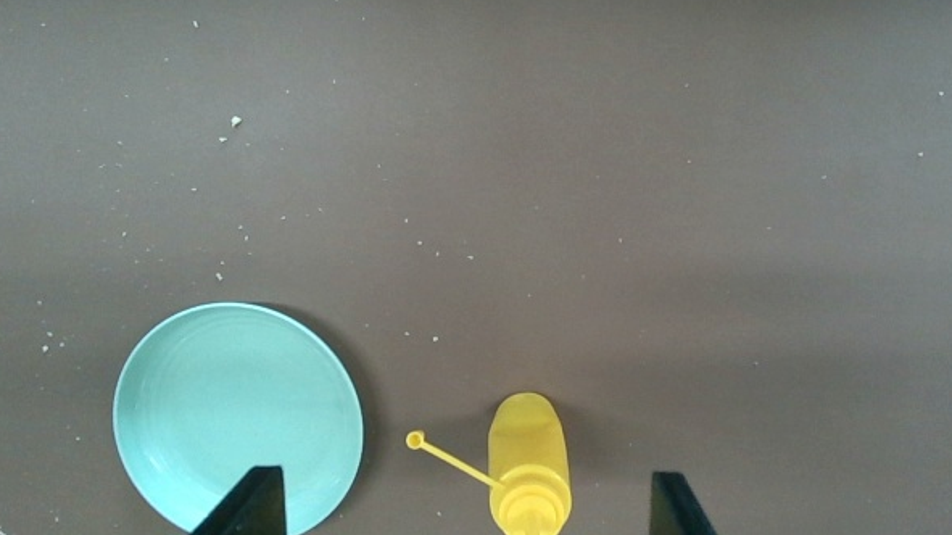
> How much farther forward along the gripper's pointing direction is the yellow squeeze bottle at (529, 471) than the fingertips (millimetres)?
Roughly 182 millimetres ahead of the tips.
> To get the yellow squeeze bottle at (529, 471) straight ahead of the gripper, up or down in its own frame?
Move down.
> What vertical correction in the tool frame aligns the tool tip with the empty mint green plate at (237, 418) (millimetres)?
Move 112 millimetres down.
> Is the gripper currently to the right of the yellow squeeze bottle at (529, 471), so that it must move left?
no
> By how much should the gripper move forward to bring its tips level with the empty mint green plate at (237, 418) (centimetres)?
Approximately 33.3 centimetres.
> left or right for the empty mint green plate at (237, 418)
From what I can see, left.
